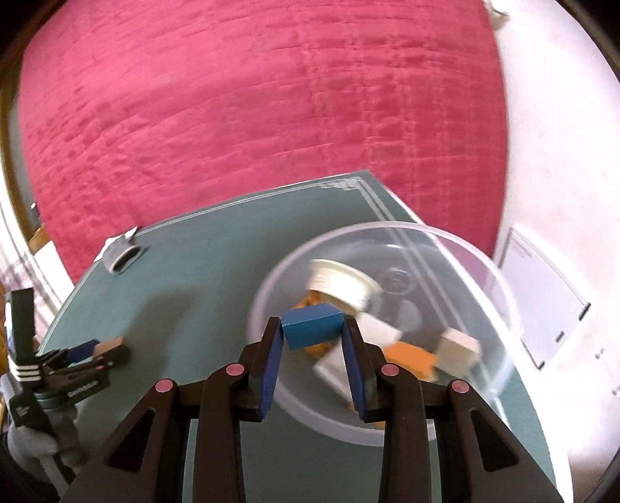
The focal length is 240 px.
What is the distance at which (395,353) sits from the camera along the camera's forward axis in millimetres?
135

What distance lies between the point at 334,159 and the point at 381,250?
0.343m

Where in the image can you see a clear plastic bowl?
[465,255]

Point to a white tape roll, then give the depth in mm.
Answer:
[341,284], 179 mm

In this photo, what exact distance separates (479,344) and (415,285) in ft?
0.294

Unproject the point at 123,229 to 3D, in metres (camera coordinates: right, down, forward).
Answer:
(-0.560, -0.098, 0.549)

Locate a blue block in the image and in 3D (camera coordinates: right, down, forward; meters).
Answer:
(312, 326), at (0.001, 0.032, 0.115)

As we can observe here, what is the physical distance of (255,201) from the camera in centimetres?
49.3

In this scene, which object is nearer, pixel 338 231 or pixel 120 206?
pixel 338 231

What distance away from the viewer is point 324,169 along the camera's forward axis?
533 mm

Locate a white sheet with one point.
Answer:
[543, 302]

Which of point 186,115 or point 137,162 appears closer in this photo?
point 186,115

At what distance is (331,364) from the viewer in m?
0.153

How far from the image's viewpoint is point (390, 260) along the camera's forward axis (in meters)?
0.257

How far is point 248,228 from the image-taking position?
0.394m

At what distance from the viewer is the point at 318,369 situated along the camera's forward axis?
15.4 centimetres

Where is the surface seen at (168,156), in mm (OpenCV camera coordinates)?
(-352, -261, 471)

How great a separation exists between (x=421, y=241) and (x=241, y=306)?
0.213m

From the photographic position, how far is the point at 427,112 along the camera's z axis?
0.448 meters

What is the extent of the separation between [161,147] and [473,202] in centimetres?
87.6
